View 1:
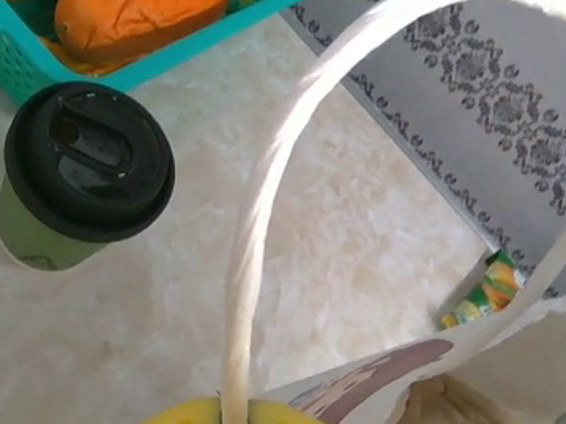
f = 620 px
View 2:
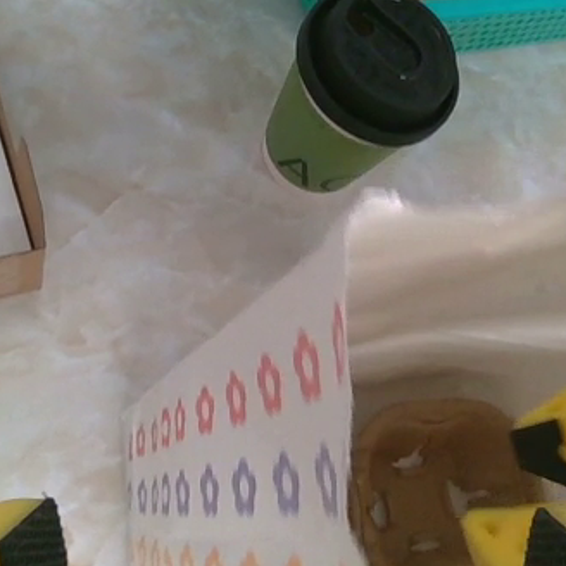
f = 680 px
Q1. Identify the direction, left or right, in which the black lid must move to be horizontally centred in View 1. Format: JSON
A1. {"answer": "right"}

